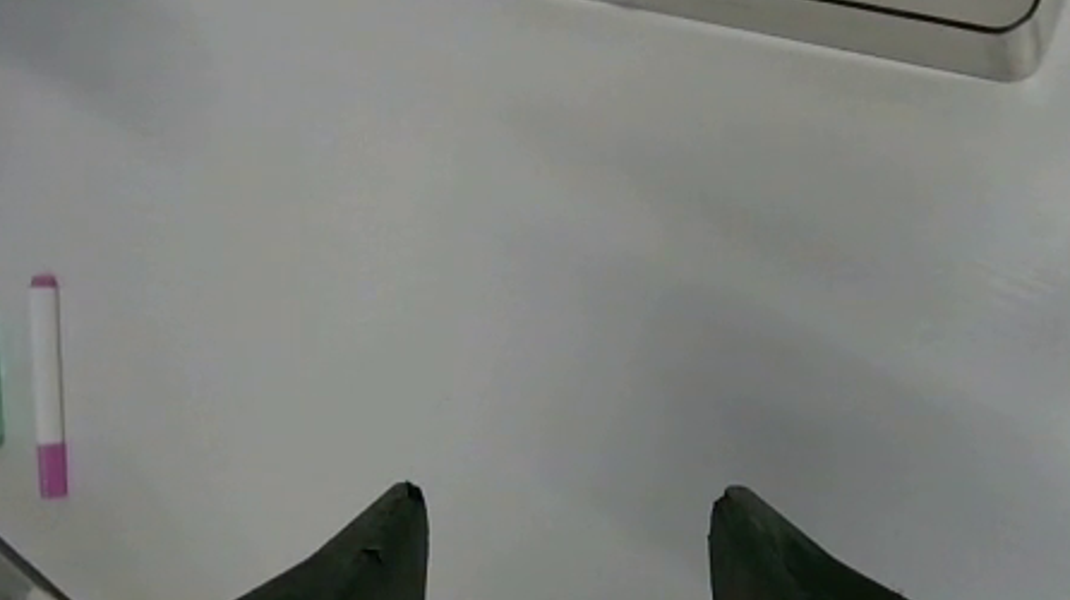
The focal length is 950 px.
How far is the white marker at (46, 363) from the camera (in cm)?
52.4
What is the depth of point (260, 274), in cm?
44.6
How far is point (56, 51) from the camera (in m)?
0.508
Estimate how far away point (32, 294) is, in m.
0.517
